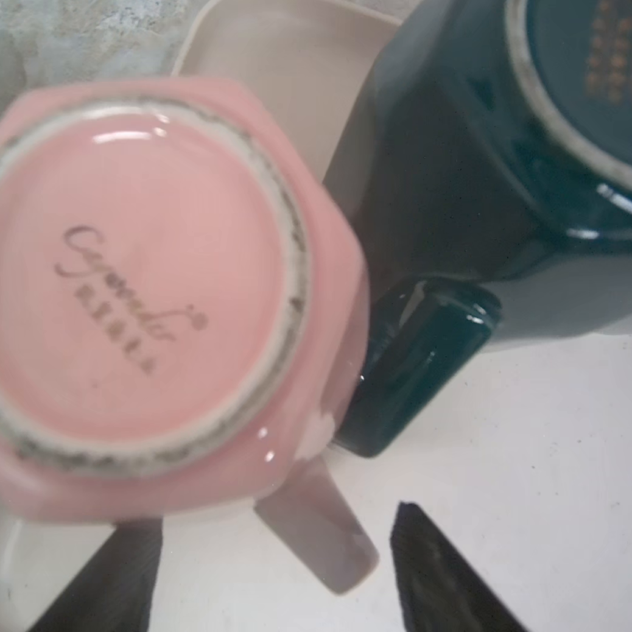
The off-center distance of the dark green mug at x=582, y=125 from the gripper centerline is 1.7 inches to the right.
